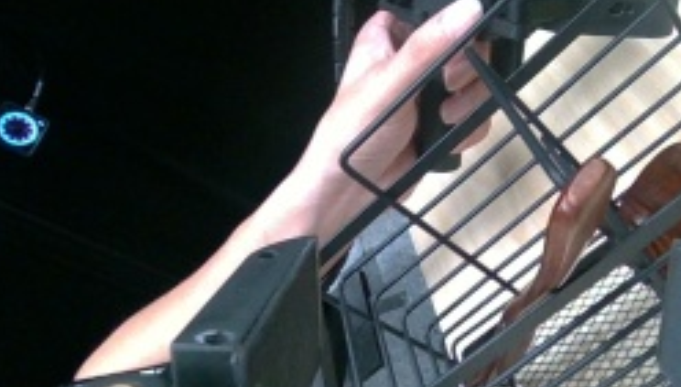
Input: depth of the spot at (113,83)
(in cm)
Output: about 110.3 centimeters
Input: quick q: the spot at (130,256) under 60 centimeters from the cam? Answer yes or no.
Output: no
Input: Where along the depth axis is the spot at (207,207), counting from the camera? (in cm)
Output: about 131.0 centimeters
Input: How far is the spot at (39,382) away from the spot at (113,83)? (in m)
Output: about 0.563 meters
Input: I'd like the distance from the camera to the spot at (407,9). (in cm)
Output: about 26.6 centimeters
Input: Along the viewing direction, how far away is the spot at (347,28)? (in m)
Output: about 0.320 meters
